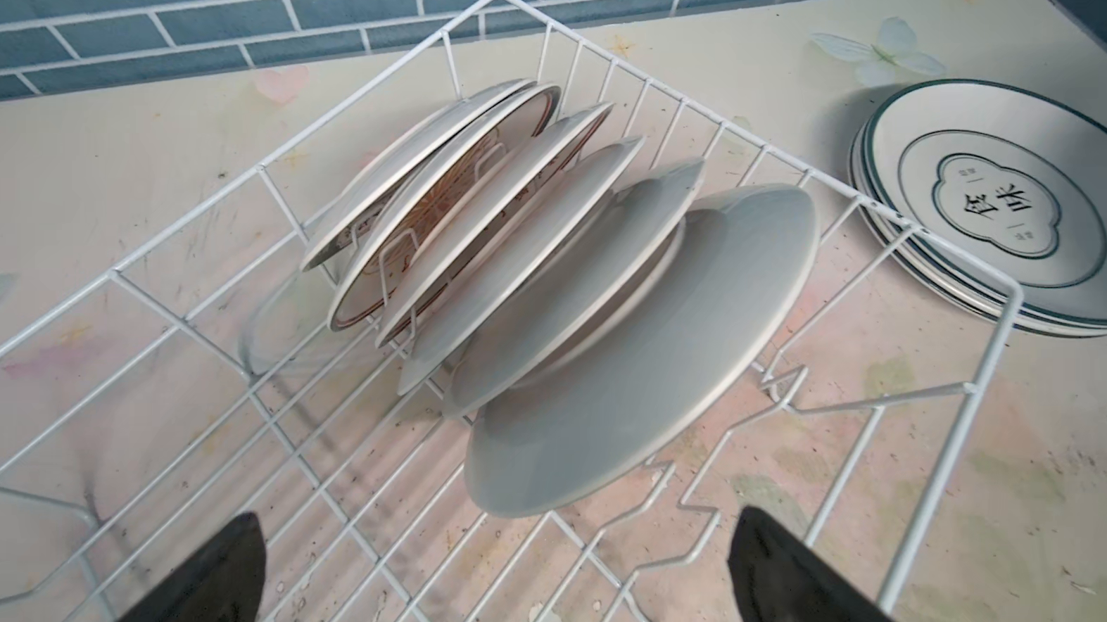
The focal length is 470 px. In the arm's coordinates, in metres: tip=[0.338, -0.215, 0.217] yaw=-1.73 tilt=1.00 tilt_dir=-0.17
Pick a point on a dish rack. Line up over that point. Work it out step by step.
Dish rack: pixel (69, 602)
Where the gripper would land: (482, 550)
Gap right in the picture ~ -0.235 m
Gap up in the picture ~ -0.023 m
Picture right, in the arm's axes = (cos(yaw), sin(yaw)) = (cos(-1.73), sin(-1.73)) = (-0.159, -0.987)
Picture up, in the arm's axes = (-sin(yaw), cos(yaw)) = (0.987, -0.159)
Move = gap right * picture right + gap up * picture up = -0.235 * (-0.159, -0.987) + (-0.023) * (0.987, -0.159) = (0.015, 0.236) m
Target = tip + move = (0.338, -0.215) + (0.015, 0.236) = (0.353, 0.021) m
Distance to move = sqrt(0.015**2 + 0.236**2) = 0.236 m
Lined up already (within 0.02 m)? 0.236 >= 0.02, so no
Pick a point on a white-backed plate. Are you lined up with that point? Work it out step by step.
White-backed plate: pixel (364, 198)
Where the gripper would land: (482, 550)
Gap right in the picture ~ -0.058 m
Gap up in the picture ~ 0.134 m
Picture right, in the arm's axes = (cos(yaw), sin(yaw)) = (cos(-1.73), sin(-1.73)) = (-0.159, -0.987)
Picture up, in the arm's axes = (-sin(yaw), cos(yaw)) = (0.987, -0.159)
Move = gap right * picture right + gap up * picture up = -0.058 * (-0.159, -0.987) + 0.134 * (0.987, -0.159) = (0.141, 0.036) m
Target = tip + move = (0.338, -0.215) + (0.141, 0.036) = (0.479, -0.179) m
Distance to move = sqrt(0.141**2 + 0.036**2) = 0.146 m
Lined up (within 0.02 m)? 0.146 >= 0.02, so no
